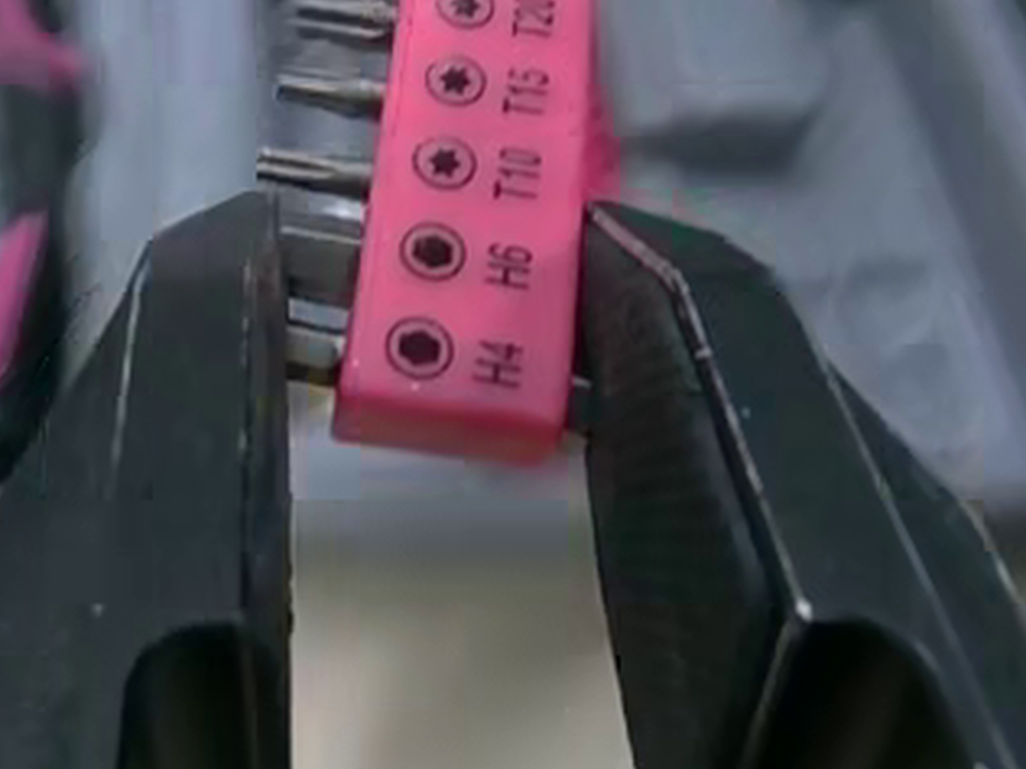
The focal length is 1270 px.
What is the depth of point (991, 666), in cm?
5.7
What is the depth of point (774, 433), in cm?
6.5
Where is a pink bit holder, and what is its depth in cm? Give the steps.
Pixel: (465, 134)
Edge pixels: (376, 152), (604, 187)
Apparent span = sqrt((604 - 376)^2 + (187 - 152)^2) = 231 px
Actual span ≈ 1.7 cm
Depth = focal length * actual span / apparent span = 1270 * 1.7 / 231 = 9.3 cm
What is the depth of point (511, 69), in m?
0.100
